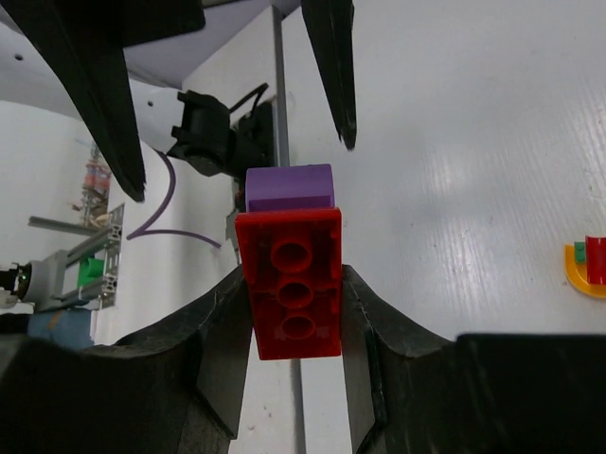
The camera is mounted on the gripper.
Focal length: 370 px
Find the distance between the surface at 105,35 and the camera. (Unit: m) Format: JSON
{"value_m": 0.138}

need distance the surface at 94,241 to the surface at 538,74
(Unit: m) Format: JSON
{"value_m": 0.934}

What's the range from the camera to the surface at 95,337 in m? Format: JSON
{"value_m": 0.828}

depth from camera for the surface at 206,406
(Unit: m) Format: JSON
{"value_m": 0.078}

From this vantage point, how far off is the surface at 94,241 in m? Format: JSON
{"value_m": 0.891}

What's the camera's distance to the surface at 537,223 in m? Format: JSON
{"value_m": 0.310}

